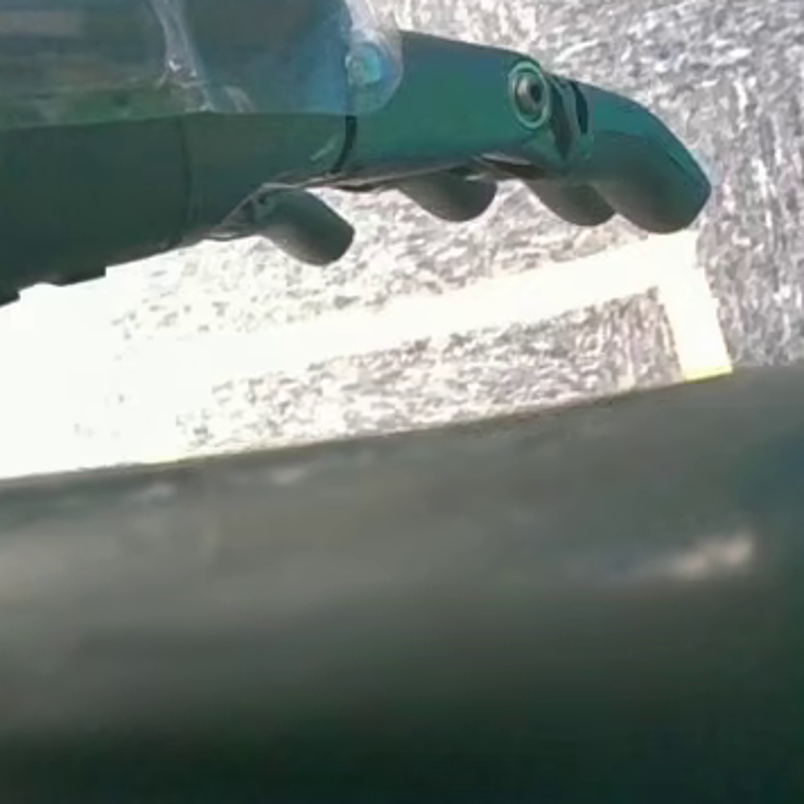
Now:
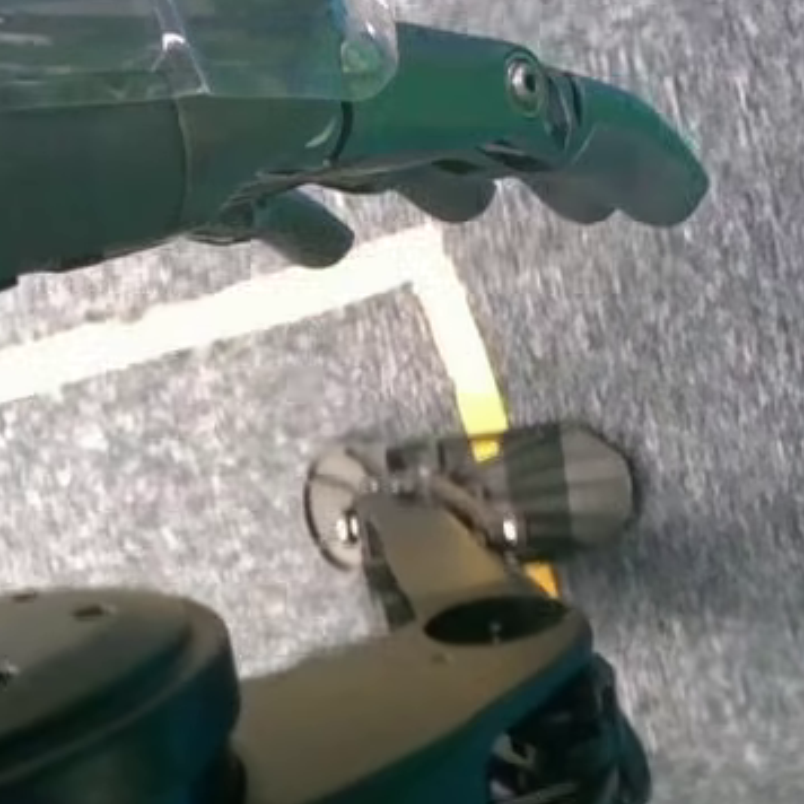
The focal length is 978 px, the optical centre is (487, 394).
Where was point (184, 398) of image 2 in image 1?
[418, 389]
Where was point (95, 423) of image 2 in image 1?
[335, 404]
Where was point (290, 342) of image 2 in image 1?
[526, 341]
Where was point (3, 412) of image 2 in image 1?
[255, 384]
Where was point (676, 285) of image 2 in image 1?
out of view
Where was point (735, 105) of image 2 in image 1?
out of view
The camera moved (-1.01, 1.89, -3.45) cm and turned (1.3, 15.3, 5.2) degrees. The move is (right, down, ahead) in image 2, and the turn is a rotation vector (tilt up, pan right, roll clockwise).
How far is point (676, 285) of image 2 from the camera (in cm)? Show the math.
Same point in image 1: out of view, so can't triangulate
Estimated depth: about 54.2 cm
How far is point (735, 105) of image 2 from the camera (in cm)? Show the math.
Same point in image 1: out of view, so can't triangulate
Estimated depth: about 52.5 cm
